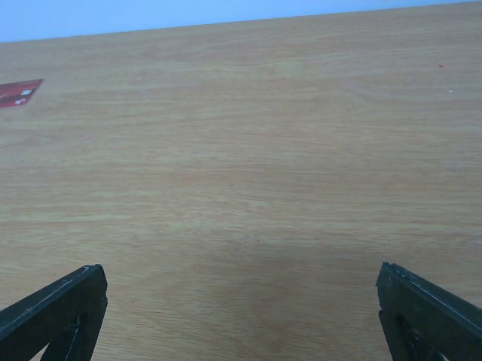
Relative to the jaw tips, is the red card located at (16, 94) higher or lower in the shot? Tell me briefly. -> The red card located at (16, 94) is higher in the shot.
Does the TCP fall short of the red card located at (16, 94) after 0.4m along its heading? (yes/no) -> No.
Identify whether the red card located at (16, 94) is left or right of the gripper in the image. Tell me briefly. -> Looks like left.
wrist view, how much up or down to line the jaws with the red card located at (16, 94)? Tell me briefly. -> Around 0.012m up, I think.
